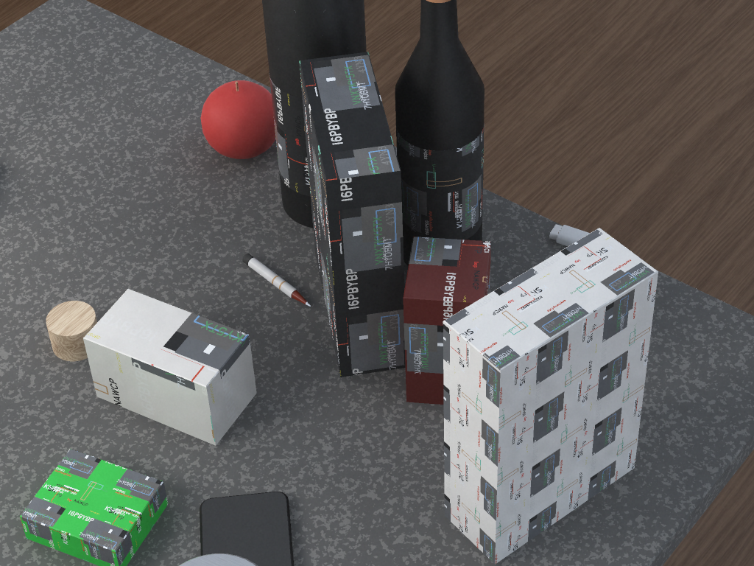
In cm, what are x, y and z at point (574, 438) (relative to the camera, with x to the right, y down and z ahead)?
(14.8, 11.6, 121.4)

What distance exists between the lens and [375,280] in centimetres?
131.7

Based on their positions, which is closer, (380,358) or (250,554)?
(250,554)

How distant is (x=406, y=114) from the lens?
135.9 centimetres

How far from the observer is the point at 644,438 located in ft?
4.369

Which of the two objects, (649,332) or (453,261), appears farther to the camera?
(453,261)

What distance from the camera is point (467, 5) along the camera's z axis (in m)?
3.088

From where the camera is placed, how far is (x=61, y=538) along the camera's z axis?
4.114ft

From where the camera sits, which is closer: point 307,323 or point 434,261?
point 434,261

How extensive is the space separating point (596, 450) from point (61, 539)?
420 millimetres

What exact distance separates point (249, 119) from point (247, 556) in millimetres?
477

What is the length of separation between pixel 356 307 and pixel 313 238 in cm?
19.8

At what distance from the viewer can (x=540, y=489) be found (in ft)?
4.021

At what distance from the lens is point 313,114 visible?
1.291 m

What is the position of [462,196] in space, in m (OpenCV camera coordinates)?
(0.075, -0.076, 1.412)

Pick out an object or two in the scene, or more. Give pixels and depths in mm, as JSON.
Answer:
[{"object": "box", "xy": [94, 510], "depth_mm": 1260}]

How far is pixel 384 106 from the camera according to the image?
113.24 inches

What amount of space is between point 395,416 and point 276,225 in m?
0.265
